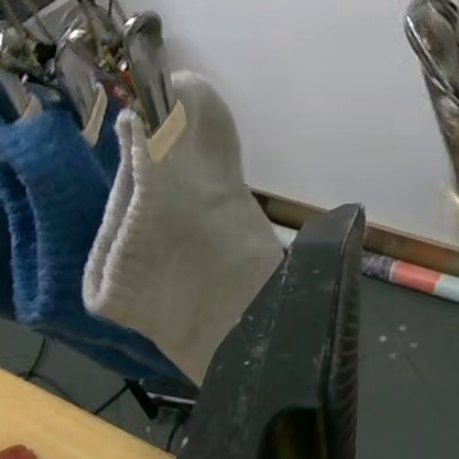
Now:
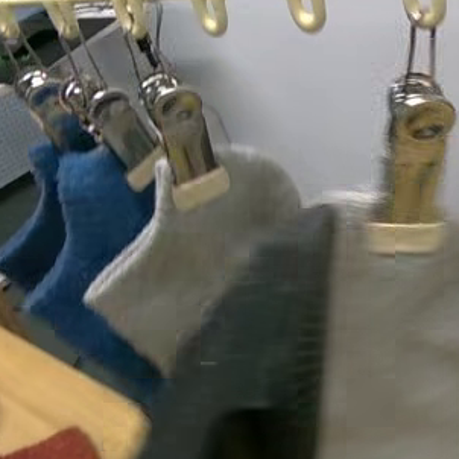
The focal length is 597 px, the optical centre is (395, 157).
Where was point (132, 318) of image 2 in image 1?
moved
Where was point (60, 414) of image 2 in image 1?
[1, 431]
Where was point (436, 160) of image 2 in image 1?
moved
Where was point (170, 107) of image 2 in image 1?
moved
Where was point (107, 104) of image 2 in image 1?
moved
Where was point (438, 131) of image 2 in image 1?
moved
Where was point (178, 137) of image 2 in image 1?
moved
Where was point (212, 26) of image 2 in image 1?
moved
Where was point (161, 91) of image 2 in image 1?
moved
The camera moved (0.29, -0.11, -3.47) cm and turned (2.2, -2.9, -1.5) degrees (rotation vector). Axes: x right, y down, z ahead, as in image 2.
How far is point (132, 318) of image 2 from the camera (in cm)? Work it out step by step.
Same point in image 1: it moved, so can't triangulate
Estimated depth ≈ 23.8 cm
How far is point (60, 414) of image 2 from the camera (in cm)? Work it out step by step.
Same point in image 1: (1, 431)
Lens distortion: too large to triangulate
Estimated depth ≈ 35.2 cm
